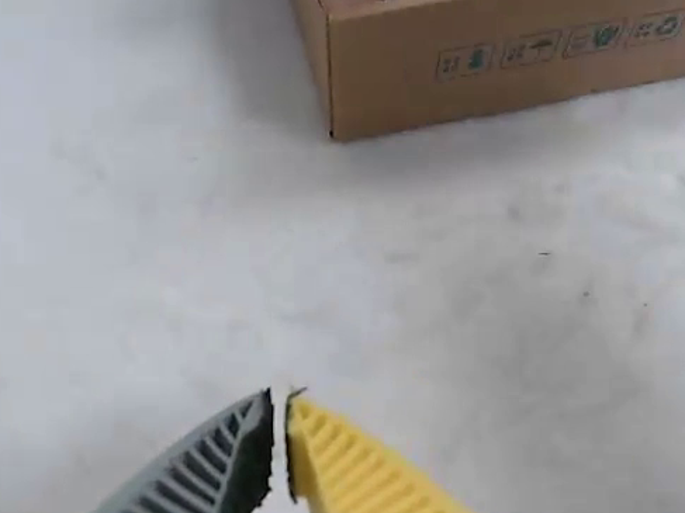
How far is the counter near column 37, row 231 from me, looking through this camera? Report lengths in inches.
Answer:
About 8.7 inches
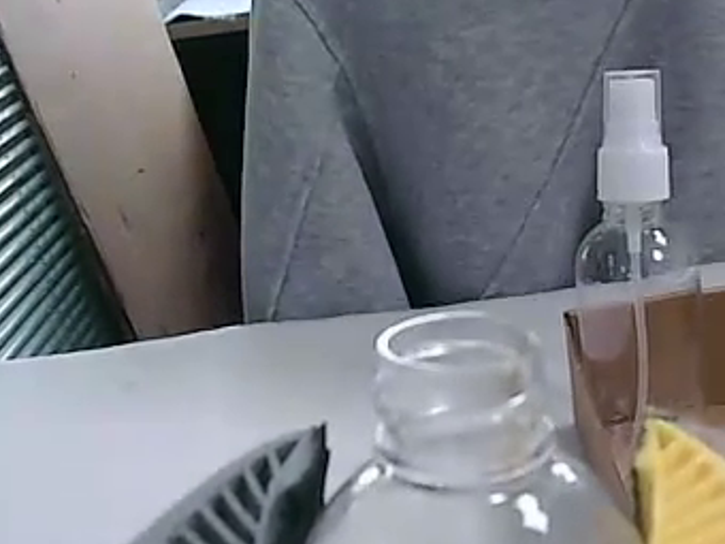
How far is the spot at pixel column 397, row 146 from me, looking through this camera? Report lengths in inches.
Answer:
About 18.7 inches
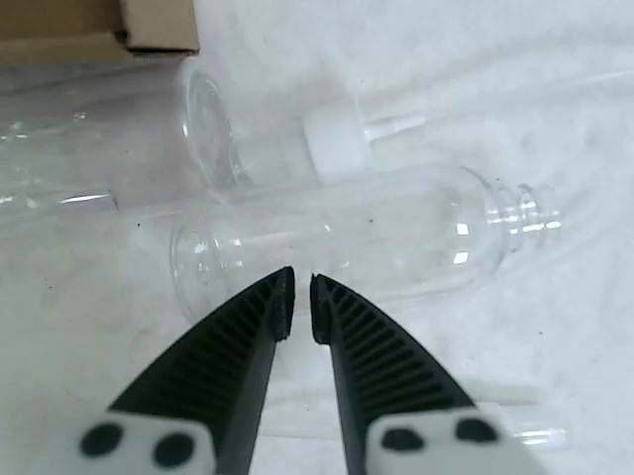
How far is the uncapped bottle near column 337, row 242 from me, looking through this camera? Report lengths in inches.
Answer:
About 6.2 inches
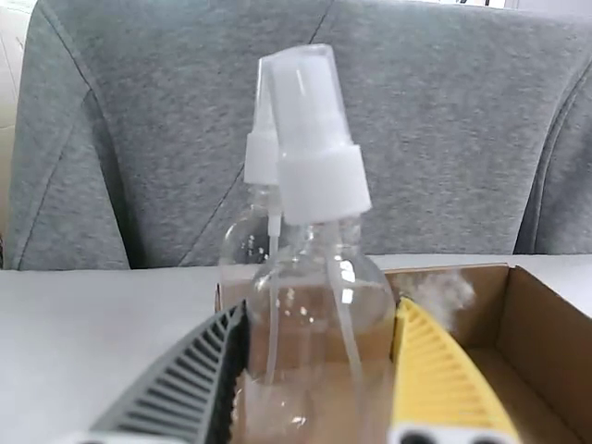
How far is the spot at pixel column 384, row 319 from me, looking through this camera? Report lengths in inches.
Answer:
About 4.5 inches
